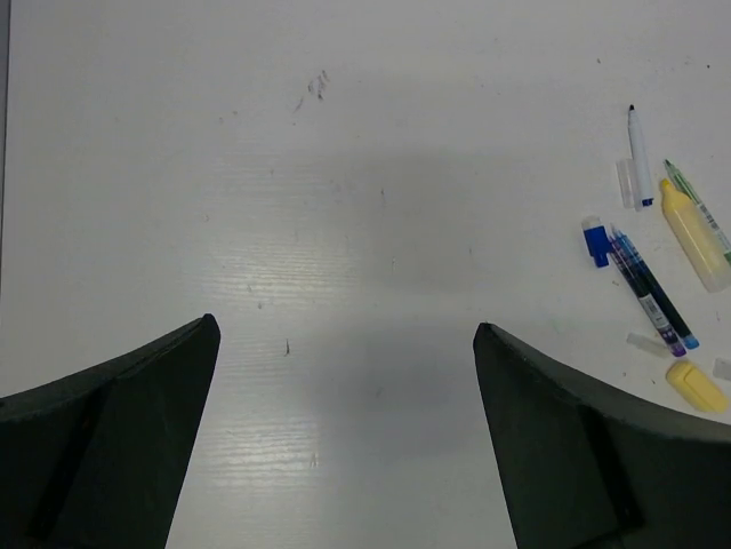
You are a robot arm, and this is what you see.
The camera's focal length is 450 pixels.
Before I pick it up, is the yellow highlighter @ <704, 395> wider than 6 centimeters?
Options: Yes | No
No
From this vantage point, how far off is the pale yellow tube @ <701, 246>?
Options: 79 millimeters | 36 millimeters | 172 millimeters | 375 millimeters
375 millimeters
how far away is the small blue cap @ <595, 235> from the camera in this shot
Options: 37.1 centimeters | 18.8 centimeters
37.1 centimeters
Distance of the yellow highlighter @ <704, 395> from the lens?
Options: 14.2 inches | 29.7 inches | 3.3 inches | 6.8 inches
14.2 inches
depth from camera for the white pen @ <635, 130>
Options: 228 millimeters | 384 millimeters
384 millimeters
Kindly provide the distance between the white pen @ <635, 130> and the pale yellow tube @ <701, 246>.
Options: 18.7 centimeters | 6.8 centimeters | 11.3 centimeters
11.3 centimeters
